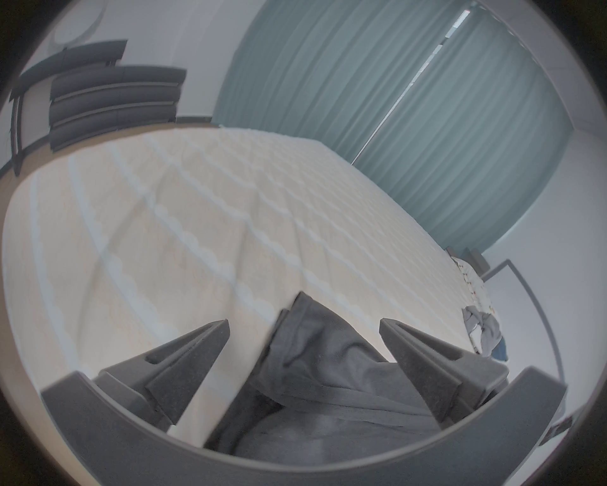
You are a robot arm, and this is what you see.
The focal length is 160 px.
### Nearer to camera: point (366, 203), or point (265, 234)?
point (265, 234)

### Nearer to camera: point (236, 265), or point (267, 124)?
point (236, 265)

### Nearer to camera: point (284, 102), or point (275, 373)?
point (275, 373)

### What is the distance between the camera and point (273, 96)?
about 118.1 cm

